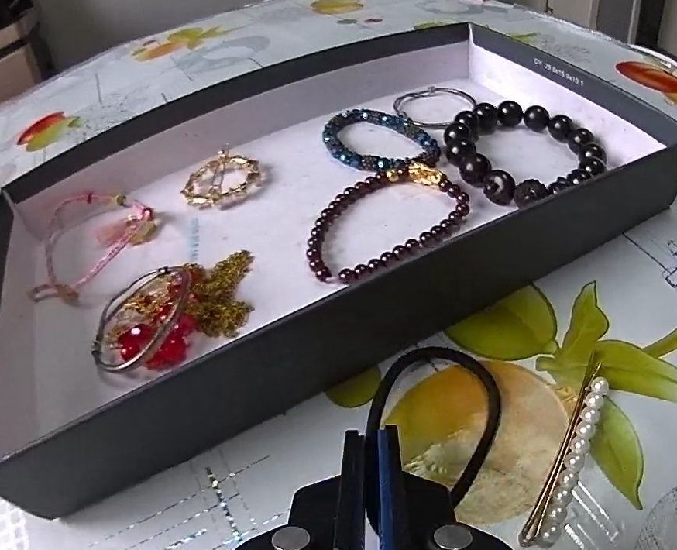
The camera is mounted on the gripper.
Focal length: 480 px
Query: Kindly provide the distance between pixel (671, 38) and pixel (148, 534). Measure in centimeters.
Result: 355.4 cm
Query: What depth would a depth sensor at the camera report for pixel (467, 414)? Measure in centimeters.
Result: 13.4 cm
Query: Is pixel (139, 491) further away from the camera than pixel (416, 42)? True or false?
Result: false
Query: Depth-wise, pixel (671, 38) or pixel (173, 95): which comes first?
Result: pixel (173, 95)
